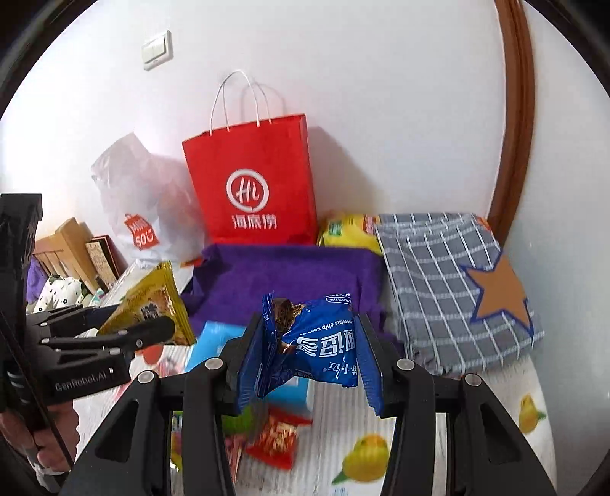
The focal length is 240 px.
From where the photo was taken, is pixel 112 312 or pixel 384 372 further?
pixel 112 312

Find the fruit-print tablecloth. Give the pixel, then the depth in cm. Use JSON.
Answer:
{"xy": [366, 458], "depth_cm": 18.6}

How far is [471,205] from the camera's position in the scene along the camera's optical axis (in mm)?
474

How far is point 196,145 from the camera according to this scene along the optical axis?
0.348m

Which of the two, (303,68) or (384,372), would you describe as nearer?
(384,372)

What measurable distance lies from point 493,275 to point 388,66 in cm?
43.8

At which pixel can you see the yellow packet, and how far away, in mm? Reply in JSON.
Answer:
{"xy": [153, 309], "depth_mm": 147}

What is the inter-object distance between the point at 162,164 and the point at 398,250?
1.910 ft

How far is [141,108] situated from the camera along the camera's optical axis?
1.229ft

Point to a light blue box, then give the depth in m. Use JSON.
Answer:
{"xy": [214, 343], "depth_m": 0.262}

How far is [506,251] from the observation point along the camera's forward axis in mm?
453

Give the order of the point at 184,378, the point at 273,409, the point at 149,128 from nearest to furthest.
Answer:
the point at 184,378, the point at 273,409, the point at 149,128

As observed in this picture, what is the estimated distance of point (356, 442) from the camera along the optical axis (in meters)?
0.205

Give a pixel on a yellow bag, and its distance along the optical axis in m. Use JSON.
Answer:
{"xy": [351, 232], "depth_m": 0.466}

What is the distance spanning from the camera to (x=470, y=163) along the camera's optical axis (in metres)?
0.413

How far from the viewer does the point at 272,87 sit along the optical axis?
36.6 cm

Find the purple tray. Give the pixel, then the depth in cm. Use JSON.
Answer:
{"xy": [290, 274], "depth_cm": 43.8}

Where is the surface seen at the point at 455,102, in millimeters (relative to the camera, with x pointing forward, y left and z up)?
(334, -300, 325)

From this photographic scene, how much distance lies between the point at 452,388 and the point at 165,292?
18.9 centimetres

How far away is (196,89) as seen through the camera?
14.23 inches

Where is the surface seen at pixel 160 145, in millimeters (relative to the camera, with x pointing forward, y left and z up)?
(444, 369, 282)

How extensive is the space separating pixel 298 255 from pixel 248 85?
365 mm

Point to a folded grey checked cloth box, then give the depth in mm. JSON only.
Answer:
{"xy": [454, 290], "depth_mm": 341}
